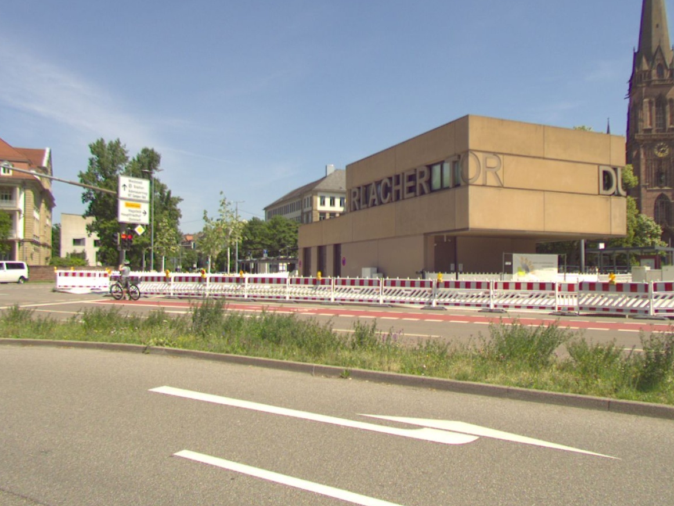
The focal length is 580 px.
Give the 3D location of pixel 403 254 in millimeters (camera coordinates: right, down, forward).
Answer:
(3368, 91, 28983)

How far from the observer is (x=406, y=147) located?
1130 inches

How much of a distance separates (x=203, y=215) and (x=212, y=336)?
33043mm

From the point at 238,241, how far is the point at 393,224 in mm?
9910

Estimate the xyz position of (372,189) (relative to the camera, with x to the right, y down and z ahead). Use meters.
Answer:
(2.06, -3.43, 32.12)

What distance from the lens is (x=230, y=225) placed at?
34.2 metres

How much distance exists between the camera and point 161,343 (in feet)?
31.4

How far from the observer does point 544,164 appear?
25.5 metres

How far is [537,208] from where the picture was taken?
25213 millimetres

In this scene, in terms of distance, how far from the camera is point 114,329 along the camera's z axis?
11.0 meters

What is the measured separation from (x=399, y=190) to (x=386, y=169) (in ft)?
6.24

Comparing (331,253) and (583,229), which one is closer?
(583,229)

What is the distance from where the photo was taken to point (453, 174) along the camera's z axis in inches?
986

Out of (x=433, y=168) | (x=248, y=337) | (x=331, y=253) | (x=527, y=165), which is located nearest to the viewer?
(x=248, y=337)

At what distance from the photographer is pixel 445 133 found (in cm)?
2561

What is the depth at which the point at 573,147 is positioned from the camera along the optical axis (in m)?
26.1

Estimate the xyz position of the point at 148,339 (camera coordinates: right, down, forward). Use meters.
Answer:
(-3.13, 1.40, 9.72)

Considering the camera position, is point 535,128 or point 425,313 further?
point 535,128

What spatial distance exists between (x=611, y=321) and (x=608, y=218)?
1275 centimetres

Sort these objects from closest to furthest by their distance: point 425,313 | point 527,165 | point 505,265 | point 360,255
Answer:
1. point 425,313
2. point 527,165
3. point 505,265
4. point 360,255

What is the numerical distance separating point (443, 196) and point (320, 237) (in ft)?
50.0

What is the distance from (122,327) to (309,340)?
4596 millimetres
